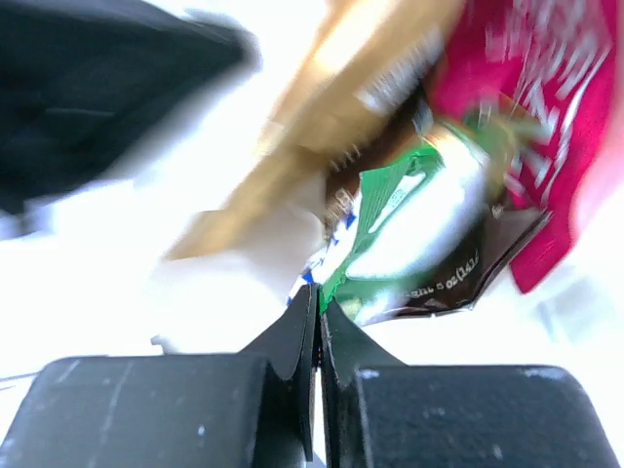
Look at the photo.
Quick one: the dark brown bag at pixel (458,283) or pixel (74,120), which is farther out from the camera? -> The dark brown bag at pixel (458,283)
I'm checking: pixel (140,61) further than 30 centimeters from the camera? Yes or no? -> No
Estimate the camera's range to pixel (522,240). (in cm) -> Around 22.0 centimeters
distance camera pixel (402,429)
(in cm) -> Around 3.0 centimeters
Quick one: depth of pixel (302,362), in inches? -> Around 3.1 inches
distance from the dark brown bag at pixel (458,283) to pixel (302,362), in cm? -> Around 17.0 centimeters
